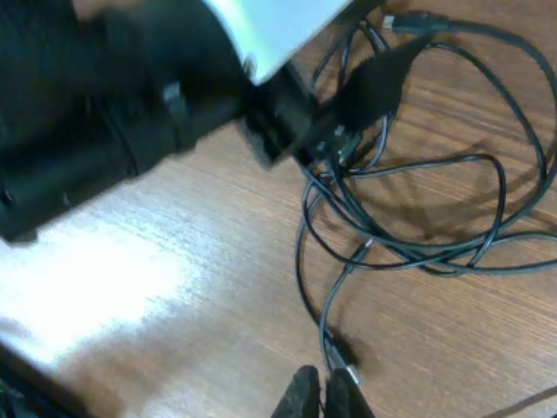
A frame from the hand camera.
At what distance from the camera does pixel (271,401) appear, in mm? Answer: 350 mm
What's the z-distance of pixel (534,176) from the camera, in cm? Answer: 25.7 cm
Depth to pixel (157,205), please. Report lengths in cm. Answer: 40.0 cm
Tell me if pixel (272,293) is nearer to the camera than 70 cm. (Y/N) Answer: Y
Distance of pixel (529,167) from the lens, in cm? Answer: 25.8 cm
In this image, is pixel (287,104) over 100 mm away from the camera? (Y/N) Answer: Y
